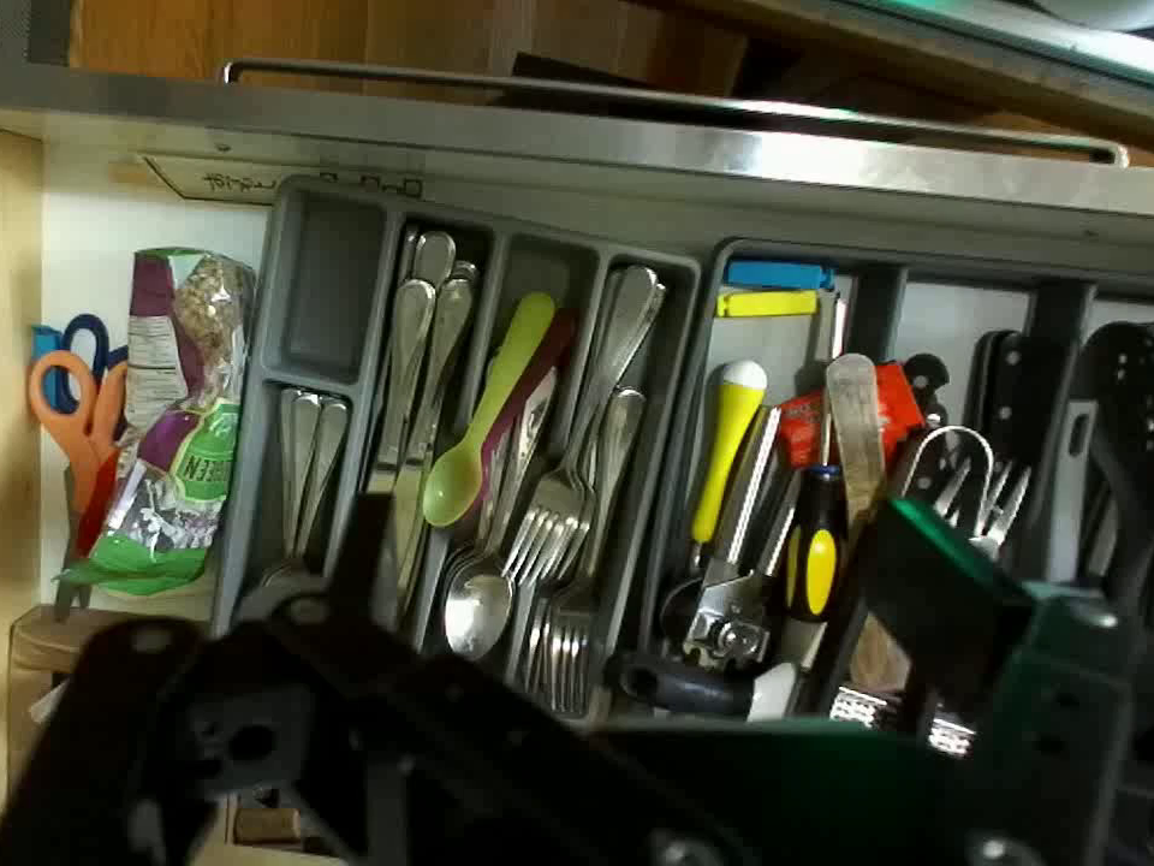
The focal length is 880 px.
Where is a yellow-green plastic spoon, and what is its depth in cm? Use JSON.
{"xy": [451, 488], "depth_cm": 56.0}
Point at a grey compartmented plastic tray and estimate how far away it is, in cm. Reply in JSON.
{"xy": [334, 226], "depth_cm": 54.2}
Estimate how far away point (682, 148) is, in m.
0.434
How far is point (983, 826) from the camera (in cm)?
7.1
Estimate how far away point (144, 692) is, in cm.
9.8
